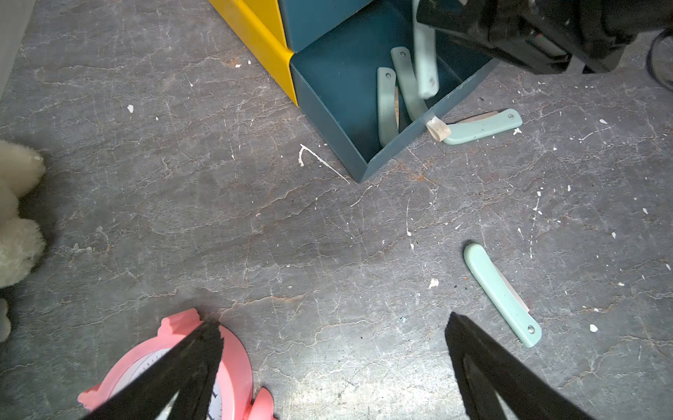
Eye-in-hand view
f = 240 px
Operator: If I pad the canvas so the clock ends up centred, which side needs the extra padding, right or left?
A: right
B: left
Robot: B
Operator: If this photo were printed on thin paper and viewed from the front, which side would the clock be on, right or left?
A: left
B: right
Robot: A
